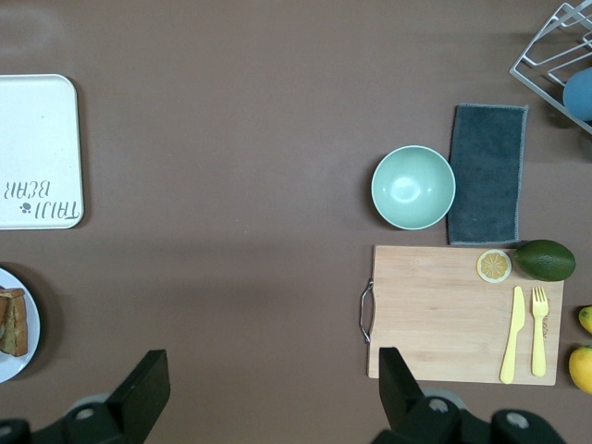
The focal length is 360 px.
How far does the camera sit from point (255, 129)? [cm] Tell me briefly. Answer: The image puts point (255, 129) at a depth of 61.2 centimeters.
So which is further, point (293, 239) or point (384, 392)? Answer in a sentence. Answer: Between point (293, 239) and point (384, 392), the more distant from the lens is point (293, 239).
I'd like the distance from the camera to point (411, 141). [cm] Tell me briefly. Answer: Measured from the camera, point (411, 141) is 60.7 centimeters away.
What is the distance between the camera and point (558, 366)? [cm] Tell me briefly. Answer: The distance between the lens and point (558, 366) is 62.5 centimeters.
